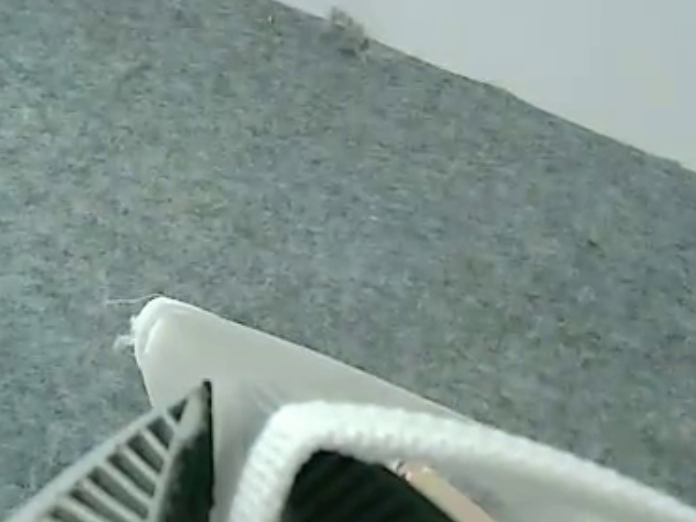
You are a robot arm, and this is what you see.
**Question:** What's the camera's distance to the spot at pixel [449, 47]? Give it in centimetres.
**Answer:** 55.6

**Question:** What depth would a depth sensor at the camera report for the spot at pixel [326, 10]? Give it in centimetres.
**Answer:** 57.3

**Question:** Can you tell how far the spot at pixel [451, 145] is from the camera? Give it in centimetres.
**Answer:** 46.6

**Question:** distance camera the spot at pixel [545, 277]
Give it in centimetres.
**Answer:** 40.3

